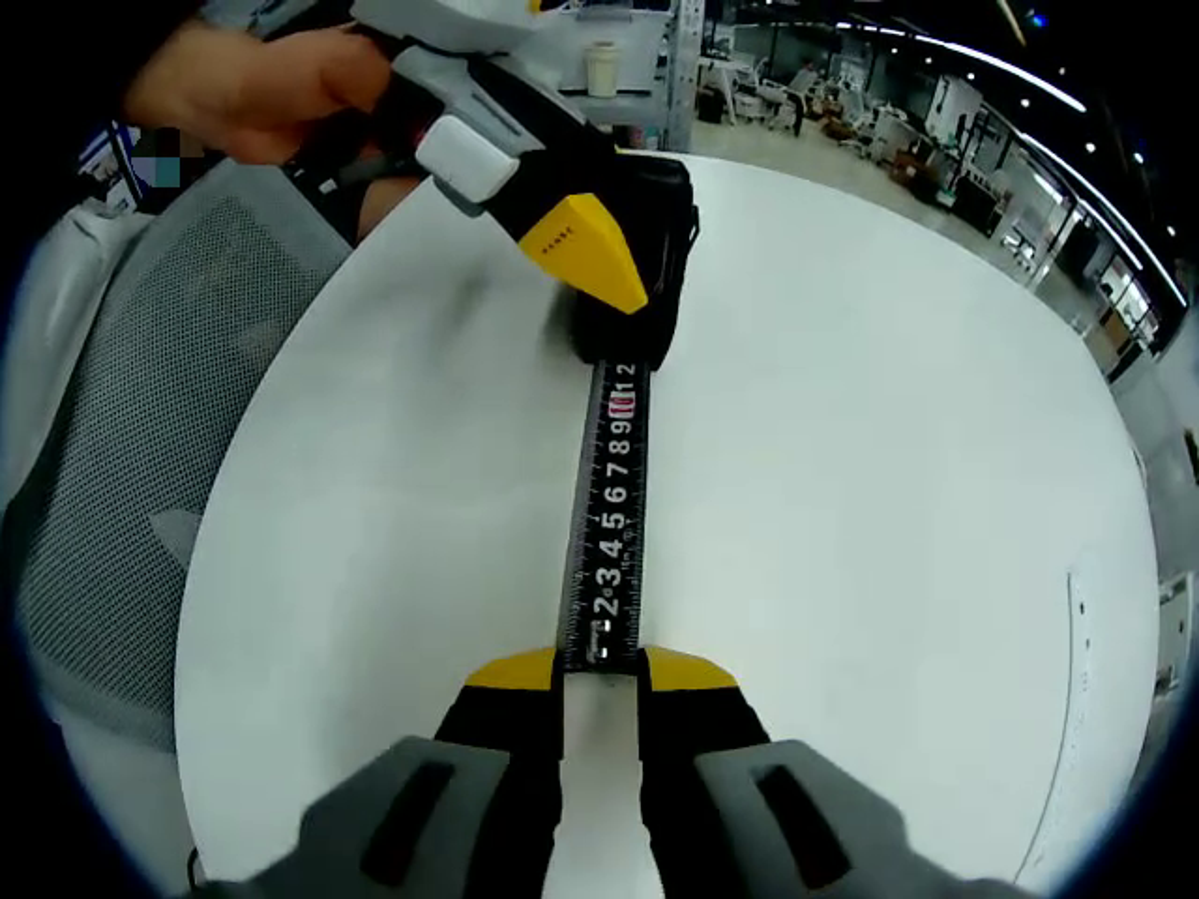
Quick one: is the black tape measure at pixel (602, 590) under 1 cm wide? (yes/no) no
